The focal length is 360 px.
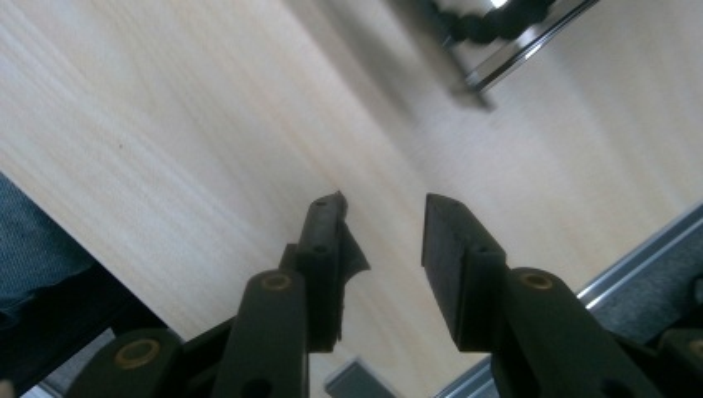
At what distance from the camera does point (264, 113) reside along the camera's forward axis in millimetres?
141

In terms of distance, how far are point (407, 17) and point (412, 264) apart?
0.101m

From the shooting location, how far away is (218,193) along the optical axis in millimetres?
147

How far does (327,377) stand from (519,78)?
0.157m

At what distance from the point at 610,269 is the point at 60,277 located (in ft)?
0.965

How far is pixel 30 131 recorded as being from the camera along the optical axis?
0.138 meters

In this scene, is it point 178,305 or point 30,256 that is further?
point 30,256

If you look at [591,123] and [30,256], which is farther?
[30,256]

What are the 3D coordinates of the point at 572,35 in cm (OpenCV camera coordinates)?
(8.8, -6.5, 14.2)

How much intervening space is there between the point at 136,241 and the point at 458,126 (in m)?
0.142

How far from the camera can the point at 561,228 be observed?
0.524 feet

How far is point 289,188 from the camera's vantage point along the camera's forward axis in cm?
14.9

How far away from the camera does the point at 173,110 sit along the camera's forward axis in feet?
0.456

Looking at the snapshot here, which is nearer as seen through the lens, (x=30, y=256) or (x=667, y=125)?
(x=667, y=125)

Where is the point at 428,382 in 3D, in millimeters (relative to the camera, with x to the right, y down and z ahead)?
(38, 89, 174)

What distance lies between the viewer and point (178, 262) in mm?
154

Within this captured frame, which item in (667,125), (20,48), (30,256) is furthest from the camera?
(30,256)

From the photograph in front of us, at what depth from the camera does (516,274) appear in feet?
0.232

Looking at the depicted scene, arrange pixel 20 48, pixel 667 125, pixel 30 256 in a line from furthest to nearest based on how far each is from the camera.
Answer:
pixel 30 256
pixel 667 125
pixel 20 48

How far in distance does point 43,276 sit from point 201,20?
17.3cm

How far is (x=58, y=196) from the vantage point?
0.145 m

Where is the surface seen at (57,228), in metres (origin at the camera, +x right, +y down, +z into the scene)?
(-0.157, 0.016, 0.191)

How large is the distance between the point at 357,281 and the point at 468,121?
0.082 metres
